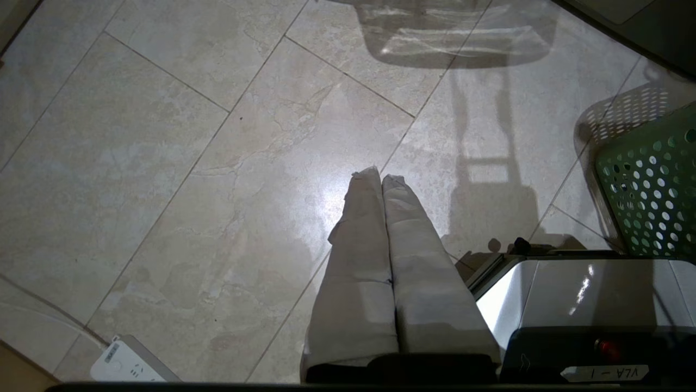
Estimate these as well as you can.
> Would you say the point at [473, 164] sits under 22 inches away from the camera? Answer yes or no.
No
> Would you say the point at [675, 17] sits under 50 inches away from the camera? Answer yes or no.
Yes
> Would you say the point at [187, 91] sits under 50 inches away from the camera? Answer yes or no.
Yes
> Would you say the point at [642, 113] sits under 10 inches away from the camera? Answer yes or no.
No
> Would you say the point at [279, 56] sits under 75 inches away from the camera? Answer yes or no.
Yes
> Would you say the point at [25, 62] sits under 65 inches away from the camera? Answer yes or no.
Yes
